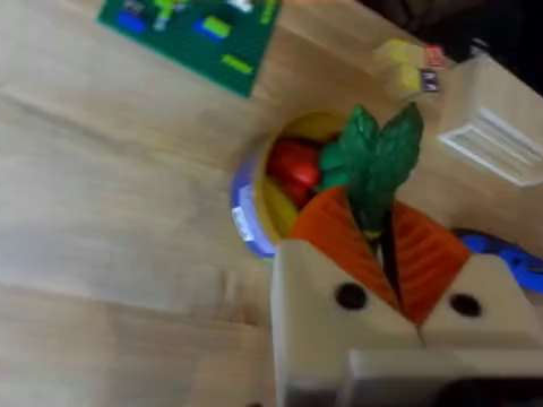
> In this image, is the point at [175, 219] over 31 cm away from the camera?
yes
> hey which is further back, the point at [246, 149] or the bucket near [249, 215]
The more distant is the point at [246, 149].
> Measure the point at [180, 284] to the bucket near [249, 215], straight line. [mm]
Around 92 mm, point to point.
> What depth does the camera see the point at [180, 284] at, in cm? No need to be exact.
About 38 cm from the camera.
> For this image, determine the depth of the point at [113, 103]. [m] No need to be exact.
The camera is 0.40 m from the point at [113, 103].
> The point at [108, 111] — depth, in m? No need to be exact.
I'd estimate 0.39 m.
